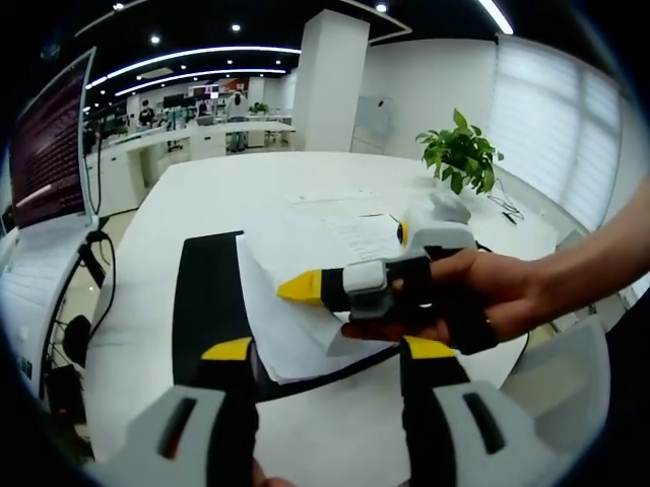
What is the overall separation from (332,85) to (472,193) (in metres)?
2.35

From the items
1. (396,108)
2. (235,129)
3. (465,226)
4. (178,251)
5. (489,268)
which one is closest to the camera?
(489,268)

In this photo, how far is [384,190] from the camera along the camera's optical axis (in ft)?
2.34

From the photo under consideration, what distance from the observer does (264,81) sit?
5638mm

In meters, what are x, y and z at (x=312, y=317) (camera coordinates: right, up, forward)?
(-0.014, -0.069, 0.194)

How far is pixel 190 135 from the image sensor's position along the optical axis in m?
1.67

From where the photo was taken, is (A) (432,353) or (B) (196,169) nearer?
(A) (432,353)

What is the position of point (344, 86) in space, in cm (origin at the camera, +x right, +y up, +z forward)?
(23.8, 214.9, 234.9)

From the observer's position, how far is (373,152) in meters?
3.33

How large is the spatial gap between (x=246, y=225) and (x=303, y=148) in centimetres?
268.2

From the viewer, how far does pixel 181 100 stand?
3.33m

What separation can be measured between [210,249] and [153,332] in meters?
0.19

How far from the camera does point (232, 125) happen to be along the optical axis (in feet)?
7.76

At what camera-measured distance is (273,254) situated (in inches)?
13.73

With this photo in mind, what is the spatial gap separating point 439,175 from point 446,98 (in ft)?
7.31

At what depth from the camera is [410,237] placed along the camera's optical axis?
0.18m

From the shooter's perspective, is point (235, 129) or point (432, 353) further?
point (235, 129)

